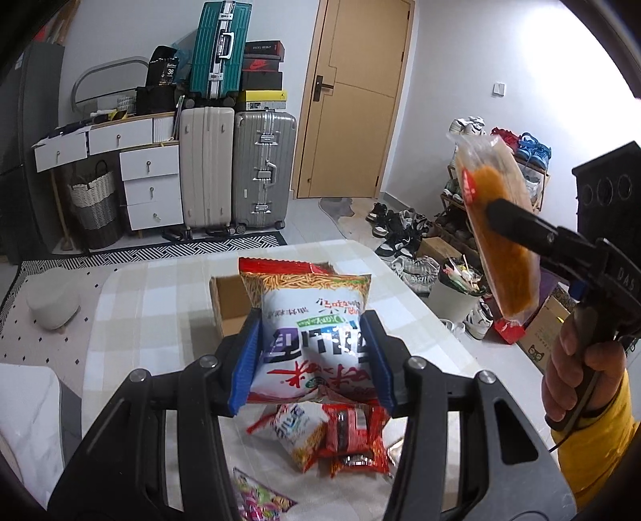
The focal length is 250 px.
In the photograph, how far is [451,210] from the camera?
2363mm

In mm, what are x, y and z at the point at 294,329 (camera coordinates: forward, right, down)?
(96, -9, 31)

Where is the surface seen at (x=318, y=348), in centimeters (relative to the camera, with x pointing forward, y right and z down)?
(9.2, 0.1, 3.8)

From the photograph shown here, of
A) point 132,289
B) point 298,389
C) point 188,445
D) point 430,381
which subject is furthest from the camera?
point 132,289

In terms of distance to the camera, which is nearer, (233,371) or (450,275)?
(233,371)

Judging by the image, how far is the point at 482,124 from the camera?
1723mm

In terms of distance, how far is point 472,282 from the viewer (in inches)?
52.68

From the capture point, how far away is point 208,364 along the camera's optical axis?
7.0cm

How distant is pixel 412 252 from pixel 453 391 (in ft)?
7.85

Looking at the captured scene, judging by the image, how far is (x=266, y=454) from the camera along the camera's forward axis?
0.29 metres

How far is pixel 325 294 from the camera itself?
11.0 centimetres

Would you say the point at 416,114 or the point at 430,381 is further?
the point at 416,114

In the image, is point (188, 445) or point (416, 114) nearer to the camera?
point (188, 445)

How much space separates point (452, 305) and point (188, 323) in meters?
1.47

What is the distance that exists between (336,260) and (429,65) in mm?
3352

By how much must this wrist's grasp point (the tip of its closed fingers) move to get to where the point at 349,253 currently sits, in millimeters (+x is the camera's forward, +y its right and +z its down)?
(659, 110, -33)

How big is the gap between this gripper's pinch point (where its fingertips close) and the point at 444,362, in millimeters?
502

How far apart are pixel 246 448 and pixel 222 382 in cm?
35.9

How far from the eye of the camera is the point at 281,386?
88 millimetres

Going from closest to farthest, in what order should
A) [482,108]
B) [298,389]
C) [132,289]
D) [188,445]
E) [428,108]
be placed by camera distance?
[188,445]
[298,389]
[132,289]
[482,108]
[428,108]

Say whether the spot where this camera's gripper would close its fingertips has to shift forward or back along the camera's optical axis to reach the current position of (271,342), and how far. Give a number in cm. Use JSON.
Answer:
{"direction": "back", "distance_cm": 3.6}

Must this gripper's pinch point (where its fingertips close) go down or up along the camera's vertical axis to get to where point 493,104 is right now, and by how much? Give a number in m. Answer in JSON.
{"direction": "up", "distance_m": 1.614}

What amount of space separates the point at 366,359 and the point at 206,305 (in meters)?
0.53

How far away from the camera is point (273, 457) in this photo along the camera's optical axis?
28.3cm

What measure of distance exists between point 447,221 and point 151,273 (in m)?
2.62

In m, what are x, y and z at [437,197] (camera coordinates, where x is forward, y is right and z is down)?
(2.790, 1.540, -0.697)

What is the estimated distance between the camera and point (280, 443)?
0.28 meters
